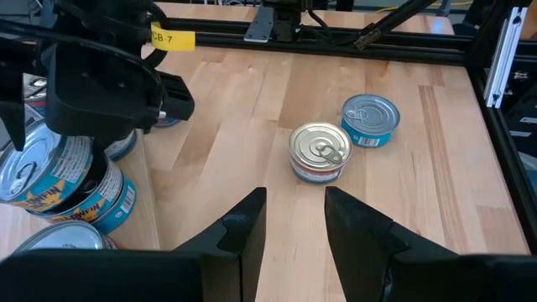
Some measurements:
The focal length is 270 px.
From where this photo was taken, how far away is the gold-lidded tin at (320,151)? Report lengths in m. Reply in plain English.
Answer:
0.365m or so.
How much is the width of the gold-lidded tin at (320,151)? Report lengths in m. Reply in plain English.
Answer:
Best guess: 0.081m.
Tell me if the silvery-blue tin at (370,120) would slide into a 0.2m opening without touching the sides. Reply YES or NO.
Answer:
YES
